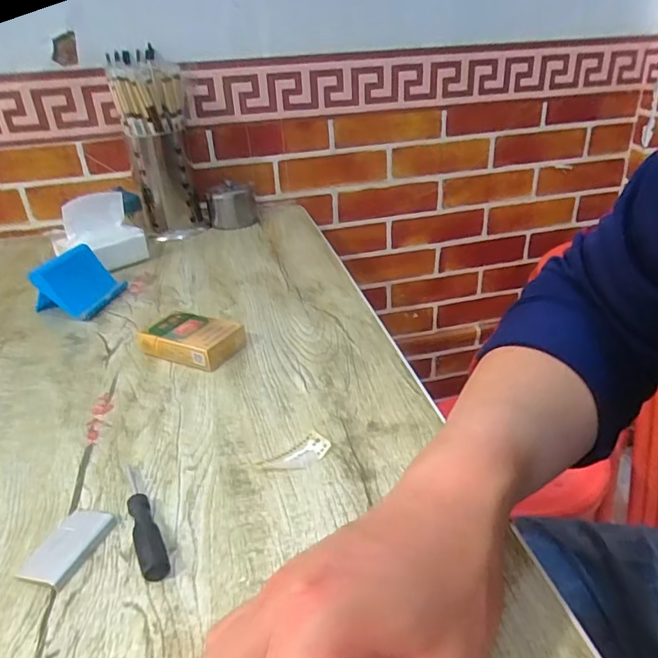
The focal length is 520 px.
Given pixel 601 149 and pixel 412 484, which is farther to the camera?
pixel 601 149

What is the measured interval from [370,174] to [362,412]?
28.14 inches

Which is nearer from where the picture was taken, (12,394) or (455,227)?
(12,394)

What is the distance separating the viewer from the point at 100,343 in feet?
1.770

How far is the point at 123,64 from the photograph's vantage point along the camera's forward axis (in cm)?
76.3

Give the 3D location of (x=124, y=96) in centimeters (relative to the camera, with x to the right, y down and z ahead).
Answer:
(-28.8, -32.7, 73.6)

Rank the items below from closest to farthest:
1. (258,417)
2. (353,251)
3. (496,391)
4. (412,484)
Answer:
(412,484), (496,391), (258,417), (353,251)

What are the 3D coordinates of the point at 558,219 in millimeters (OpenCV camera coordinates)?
(516, -245, 1175)

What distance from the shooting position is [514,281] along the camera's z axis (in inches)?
48.49

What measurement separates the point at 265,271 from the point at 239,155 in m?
0.362

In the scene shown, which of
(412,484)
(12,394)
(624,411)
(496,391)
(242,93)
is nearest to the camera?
(412,484)

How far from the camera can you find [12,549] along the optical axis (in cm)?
31.5

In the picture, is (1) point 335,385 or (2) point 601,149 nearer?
(1) point 335,385

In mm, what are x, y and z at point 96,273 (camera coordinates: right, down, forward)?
(-284, -68, 640)

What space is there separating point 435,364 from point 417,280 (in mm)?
241

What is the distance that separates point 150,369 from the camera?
1.611 feet

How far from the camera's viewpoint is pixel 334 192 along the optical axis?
1.012 metres

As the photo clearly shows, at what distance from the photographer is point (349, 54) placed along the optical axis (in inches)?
33.67

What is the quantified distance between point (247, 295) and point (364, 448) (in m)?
0.302

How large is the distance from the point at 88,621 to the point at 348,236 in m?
0.881

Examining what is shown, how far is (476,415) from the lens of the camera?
10.81 inches

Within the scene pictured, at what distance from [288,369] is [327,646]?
0.310m

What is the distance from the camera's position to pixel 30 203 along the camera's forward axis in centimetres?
88.6
